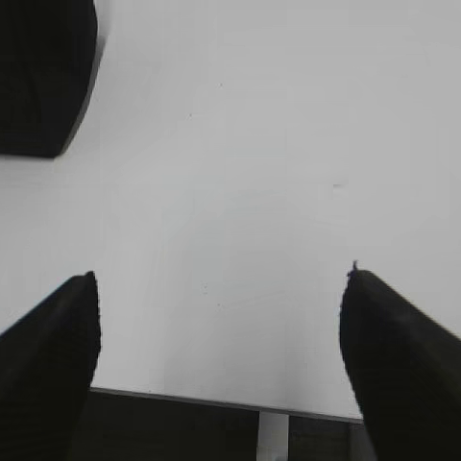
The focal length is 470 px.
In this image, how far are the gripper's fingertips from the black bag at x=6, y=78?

28.1 cm in a straight line.

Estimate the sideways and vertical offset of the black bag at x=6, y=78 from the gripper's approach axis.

You'd move 14.5 cm left and 2.2 cm up.

